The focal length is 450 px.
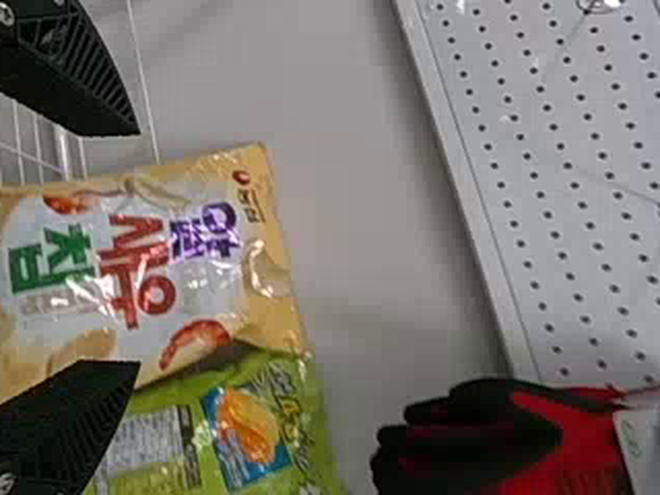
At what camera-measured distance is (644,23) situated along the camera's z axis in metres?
0.355

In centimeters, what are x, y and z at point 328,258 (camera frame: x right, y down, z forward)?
(-0.2, 1.0, 38.7)

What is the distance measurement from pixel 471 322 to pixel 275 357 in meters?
0.159

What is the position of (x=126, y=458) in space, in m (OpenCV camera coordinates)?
(-0.133, 0.138, 0.282)

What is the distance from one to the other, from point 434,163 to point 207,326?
0.746 ft

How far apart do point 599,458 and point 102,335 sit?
311 mm

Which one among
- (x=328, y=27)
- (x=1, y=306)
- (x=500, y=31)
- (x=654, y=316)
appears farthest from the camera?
(x=328, y=27)

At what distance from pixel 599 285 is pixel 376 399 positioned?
0.611 ft

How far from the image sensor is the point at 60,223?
291mm

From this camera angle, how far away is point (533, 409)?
0.870ft

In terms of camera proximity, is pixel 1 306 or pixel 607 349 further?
pixel 607 349

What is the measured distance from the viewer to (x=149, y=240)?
312 millimetres

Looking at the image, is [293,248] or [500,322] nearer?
[500,322]

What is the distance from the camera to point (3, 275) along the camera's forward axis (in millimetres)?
274

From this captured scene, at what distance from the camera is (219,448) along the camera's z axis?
0.996 ft

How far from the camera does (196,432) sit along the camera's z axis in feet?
0.993

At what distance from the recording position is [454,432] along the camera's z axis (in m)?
0.289

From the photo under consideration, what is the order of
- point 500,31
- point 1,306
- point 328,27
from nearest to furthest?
point 1,306
point 500,31
point 328,27

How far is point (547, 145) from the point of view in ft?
1.165

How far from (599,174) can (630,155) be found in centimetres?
2.5

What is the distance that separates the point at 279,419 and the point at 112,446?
0.378 ft

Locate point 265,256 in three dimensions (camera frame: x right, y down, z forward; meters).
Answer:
(-0.052, 0.007, 0.350)

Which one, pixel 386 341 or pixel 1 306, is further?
pixel 386 341
